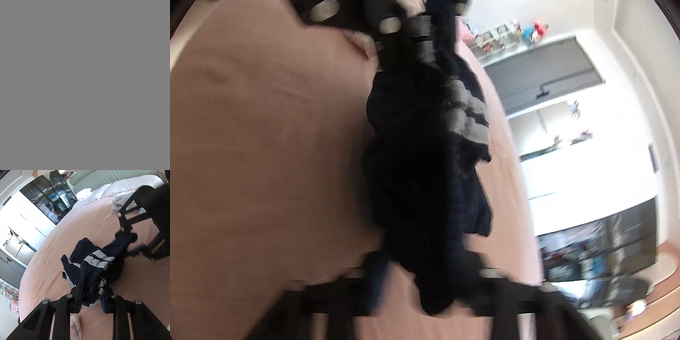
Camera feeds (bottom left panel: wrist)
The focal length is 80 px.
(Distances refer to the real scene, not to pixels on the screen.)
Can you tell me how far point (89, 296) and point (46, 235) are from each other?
7.507 ft

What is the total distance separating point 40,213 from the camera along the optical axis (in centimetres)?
175.7

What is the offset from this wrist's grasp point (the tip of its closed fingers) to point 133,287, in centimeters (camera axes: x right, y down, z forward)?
(10.0, 3.4, 2.3)

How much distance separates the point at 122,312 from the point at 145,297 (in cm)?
12.9

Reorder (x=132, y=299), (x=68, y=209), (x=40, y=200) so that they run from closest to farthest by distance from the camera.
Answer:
(x=132, y=299), (x=40, y=200), (x=68, y=209)

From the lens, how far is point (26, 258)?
178.2 centimetres

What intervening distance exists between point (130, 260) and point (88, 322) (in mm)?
203

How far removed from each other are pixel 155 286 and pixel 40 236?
2348 mm

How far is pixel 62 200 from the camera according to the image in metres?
2.03

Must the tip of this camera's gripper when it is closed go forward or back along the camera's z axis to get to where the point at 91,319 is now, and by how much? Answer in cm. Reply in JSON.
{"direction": "forward", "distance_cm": 2.8}

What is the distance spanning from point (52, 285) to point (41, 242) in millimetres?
2023

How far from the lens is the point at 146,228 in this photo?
0.20 metres

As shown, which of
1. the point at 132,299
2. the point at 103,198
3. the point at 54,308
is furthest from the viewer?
the point at 103,198

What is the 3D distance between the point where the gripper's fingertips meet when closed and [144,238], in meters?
0.20

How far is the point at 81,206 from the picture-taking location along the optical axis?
3.066 feet

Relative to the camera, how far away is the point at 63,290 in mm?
272

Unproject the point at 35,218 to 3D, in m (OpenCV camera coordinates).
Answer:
(-1.371, -1.004, 1.715)

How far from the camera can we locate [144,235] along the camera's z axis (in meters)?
0.20

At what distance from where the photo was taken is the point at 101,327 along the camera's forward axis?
12.8 centimetres

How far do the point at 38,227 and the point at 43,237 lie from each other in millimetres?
320

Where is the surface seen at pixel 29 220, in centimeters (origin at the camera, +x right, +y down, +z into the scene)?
(-150.7, -94.2, 164.2)

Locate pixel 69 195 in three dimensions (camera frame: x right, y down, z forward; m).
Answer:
(-0.522, -1.901, 2.021)

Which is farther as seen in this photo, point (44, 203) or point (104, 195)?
point (44, 203)

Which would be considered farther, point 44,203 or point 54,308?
point 44,203

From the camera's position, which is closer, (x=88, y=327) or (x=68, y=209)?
(x=88, y=327)

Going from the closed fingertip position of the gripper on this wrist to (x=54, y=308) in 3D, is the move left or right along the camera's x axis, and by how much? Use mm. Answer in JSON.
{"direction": "left", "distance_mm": 42}

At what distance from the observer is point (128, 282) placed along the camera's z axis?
6.53 inches
